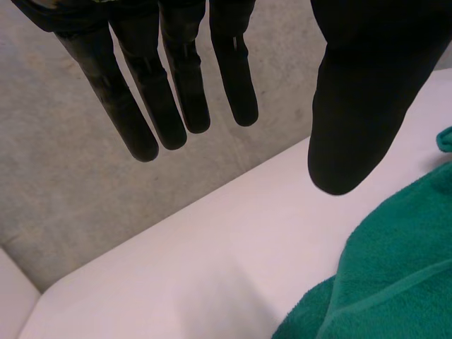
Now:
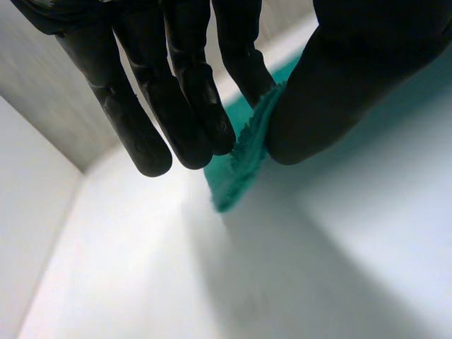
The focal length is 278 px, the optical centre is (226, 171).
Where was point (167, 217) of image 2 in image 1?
out of view
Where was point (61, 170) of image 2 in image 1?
[16, 294]
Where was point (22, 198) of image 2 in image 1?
out of view
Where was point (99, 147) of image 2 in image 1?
[64, 264]
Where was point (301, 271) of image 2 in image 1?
out of view
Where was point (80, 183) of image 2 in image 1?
[34, 307]
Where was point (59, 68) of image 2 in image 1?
[38, 188]
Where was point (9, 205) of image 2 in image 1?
out of view
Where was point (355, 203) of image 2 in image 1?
out of view
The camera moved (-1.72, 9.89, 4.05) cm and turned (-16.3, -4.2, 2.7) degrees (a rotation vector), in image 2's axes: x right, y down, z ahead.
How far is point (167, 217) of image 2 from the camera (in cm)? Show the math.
Same point in image 1: out of view, so can't triangulate
Depth ≈ 33.1 cm
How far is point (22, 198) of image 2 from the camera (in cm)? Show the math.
Same point in image 1: out of view, so can't triangulate
Depth ≈ 45.1 cm
